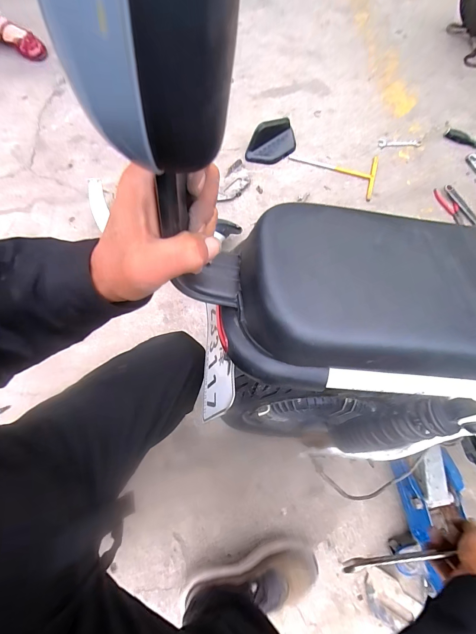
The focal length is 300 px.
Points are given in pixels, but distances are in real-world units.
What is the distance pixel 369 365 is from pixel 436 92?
1.392 meters

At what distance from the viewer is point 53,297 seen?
0.232 m

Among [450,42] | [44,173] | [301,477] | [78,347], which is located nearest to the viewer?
[301,477]

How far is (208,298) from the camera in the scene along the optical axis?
24.0 centimetres

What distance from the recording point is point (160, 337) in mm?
611

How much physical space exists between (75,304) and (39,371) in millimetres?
680

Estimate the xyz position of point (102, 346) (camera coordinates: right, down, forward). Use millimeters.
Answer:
(-361, 80, 791)

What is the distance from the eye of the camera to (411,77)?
1.121 meters

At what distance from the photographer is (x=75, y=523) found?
1.132 feet

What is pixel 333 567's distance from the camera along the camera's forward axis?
0.653m

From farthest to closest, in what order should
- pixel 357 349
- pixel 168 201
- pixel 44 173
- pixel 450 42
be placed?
pixel 450 42 → pixel 44 173 → pixel 357 349 → pixel 168 201

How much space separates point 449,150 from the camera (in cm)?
101.1

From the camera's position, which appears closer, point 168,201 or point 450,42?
point 168,201

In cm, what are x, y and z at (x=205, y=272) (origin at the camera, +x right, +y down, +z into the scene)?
(-2.6, -3.7, 24.3)

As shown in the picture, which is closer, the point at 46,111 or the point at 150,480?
the point at 150,480

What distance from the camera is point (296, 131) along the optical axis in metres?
1.023

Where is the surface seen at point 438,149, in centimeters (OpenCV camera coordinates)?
(68.8, -57.4, 101.3)

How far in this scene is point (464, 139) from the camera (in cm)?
102.9

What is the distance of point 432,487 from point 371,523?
6.89 inches

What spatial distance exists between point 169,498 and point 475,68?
186.1 centimetres

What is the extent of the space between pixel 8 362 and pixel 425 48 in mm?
1778

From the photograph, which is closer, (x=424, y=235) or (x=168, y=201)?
(x=168, y=201)

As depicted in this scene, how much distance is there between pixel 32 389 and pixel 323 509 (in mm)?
781
